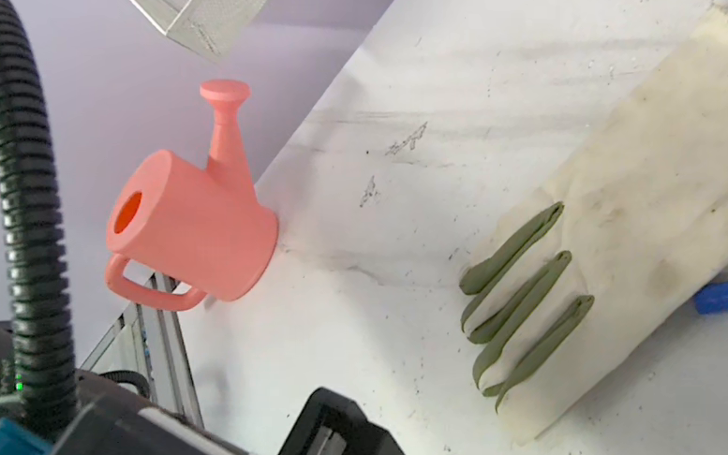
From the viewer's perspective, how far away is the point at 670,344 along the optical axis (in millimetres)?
313

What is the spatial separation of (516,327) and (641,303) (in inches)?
3.11

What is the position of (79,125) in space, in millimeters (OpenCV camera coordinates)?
(-272, -96, 660)

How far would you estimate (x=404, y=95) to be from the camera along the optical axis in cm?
57.7

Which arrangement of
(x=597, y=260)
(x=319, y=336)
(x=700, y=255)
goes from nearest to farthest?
(x=700, y=255)
(x=597, y=260)
(x=319, y=336)

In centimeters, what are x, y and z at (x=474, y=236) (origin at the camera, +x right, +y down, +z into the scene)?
(8.1, 0.5, 44.3)

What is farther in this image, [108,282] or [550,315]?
[108,282]

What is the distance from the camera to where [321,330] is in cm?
52.4

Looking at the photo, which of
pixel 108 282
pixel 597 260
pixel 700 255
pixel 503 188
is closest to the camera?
pixel 700 255

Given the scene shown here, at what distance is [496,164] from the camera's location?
1.497ft

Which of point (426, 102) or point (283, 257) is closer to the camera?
point (426, 102)

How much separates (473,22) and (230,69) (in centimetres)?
27.5

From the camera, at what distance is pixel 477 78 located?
1.680 feet

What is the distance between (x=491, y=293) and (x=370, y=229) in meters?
0.16

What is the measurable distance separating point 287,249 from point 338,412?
0.42 metres

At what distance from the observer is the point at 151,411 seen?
12.4 centimetres

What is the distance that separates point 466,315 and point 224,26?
29.7 centimetres

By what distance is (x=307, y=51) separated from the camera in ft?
2.31

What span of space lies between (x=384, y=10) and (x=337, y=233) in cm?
28.8

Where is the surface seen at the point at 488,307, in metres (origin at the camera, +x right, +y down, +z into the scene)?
(0.081, 0.046, 0.393)

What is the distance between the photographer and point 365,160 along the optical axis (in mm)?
576

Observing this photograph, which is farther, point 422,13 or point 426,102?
point 422,13

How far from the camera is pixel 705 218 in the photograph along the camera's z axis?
30.6cm
